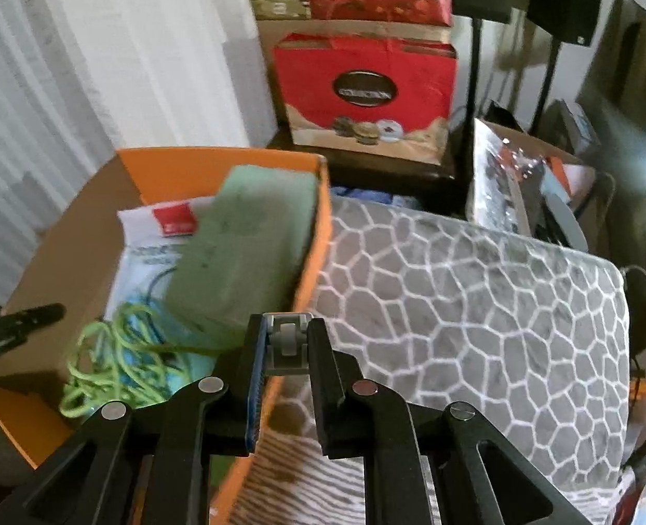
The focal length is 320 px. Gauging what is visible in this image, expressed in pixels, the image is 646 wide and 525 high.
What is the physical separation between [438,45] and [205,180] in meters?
0.469

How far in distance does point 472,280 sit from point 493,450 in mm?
243

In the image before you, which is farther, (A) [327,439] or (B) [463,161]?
(B) [463,161]

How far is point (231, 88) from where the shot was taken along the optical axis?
466mm

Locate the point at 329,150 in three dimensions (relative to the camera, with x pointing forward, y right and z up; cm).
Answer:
(65.9, 1.7, 23.9)

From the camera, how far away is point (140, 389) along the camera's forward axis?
7.91 inches

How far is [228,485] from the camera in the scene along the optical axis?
0.132 m

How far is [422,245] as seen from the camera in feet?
0.977

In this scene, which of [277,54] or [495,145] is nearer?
[277,54]

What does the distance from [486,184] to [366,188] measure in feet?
0.843

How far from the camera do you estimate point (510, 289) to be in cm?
26.6

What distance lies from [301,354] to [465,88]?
102.1 cm

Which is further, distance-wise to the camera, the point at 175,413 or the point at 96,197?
the point at 96,197

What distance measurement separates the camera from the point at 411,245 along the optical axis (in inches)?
11.76

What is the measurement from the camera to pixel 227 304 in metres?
0.175

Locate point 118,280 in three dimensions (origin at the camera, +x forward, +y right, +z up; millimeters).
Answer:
(275, -204, -21)

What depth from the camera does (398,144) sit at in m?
0.603

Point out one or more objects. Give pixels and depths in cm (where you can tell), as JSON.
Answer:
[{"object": "green carton", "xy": [252, 250], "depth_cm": 19.4}, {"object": "small grey adapter", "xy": [287, 348], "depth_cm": 12.0}, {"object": "cable", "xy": [111, 364]}]
